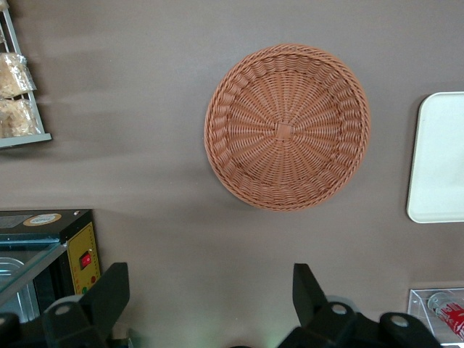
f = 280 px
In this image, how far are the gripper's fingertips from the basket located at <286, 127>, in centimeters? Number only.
41.2
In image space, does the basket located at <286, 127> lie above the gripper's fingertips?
yes
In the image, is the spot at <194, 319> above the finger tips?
no
